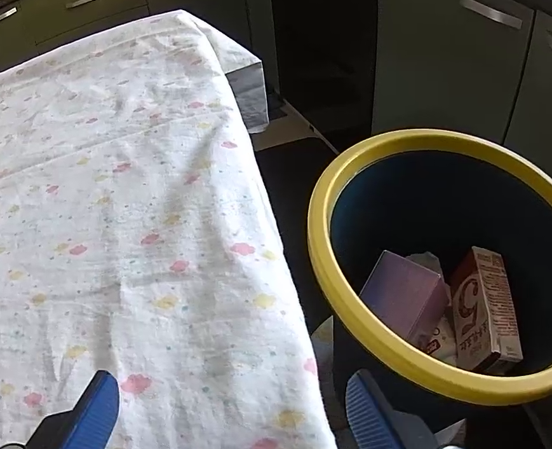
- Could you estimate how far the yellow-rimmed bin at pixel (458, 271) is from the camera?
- 35.1 cm
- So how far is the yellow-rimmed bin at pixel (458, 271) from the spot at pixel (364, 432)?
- 30.0 cm
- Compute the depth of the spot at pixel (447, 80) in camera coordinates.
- 67.4 cm
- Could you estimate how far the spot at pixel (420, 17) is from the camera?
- 66.1 cm
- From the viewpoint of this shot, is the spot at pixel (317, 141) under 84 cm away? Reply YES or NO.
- NO
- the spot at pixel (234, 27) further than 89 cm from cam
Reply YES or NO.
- YES
